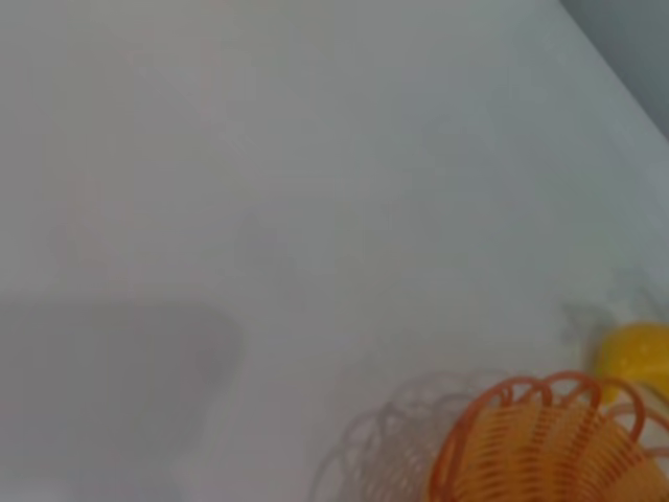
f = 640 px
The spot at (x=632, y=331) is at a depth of 36.6 centimeters.
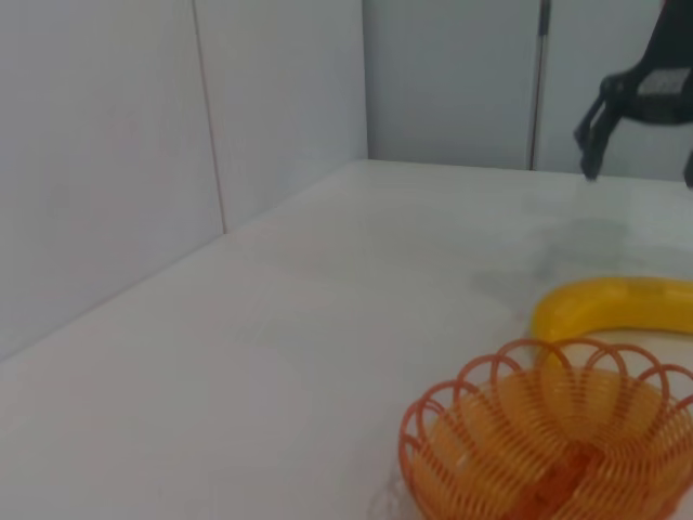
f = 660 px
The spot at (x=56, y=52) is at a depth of 51.6 centimeters.
